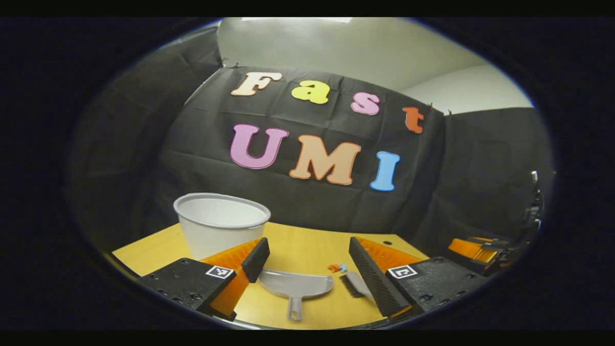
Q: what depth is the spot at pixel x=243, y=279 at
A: 7.2 centimeters.
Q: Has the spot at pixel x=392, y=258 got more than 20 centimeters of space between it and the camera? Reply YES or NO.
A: NO.
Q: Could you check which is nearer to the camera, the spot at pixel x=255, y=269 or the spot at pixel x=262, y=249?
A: The spot at pixel x=255, y=269.
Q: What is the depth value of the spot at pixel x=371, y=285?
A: 7.0 centimeters.
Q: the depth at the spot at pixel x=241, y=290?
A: 6.5 centimeters.
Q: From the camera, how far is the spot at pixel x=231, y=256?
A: 8.5 centimeters.
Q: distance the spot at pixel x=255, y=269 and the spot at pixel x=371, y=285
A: 7.8 centimeters.
